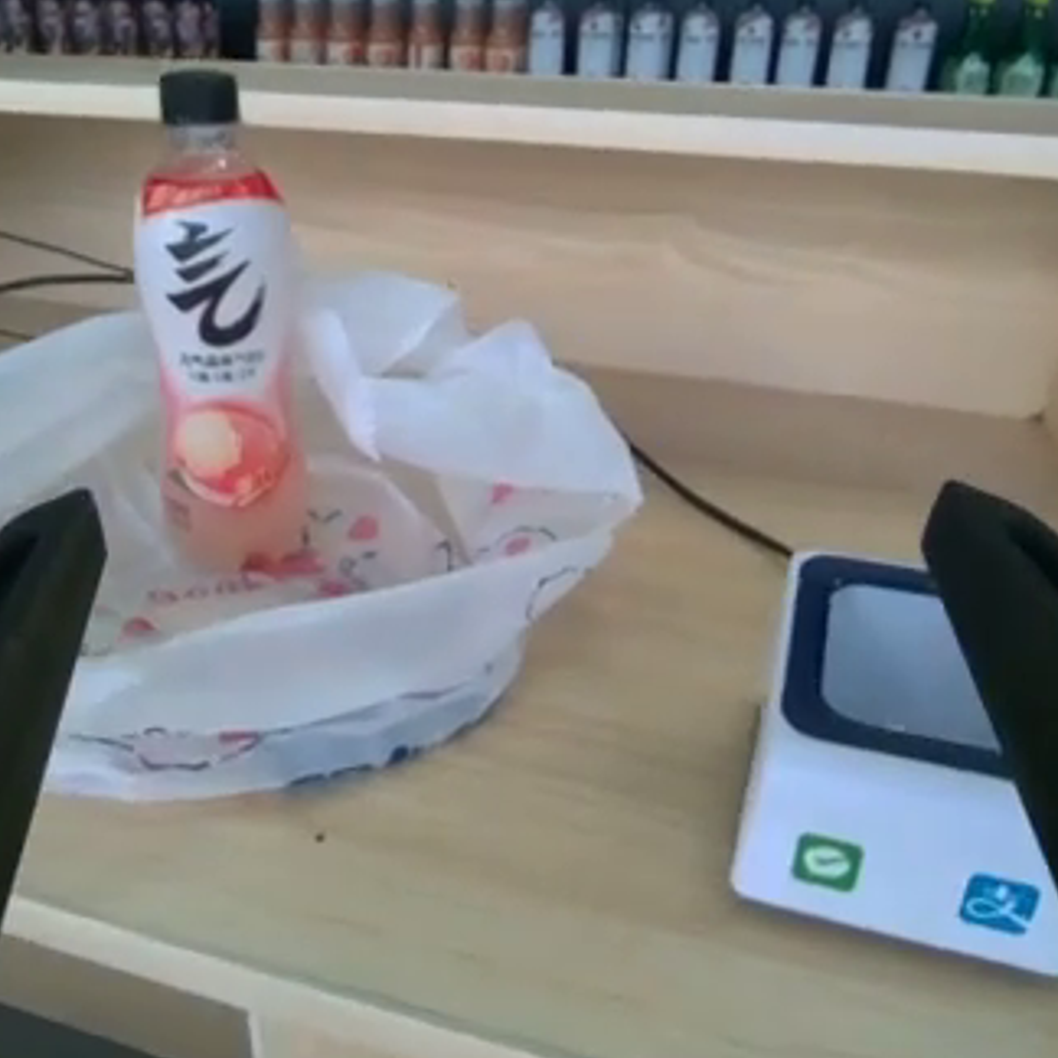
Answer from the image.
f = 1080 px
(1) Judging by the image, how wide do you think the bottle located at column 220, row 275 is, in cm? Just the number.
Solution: 5.8
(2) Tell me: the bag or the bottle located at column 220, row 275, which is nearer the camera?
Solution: bag
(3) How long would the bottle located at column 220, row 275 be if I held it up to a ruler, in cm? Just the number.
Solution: 20.4
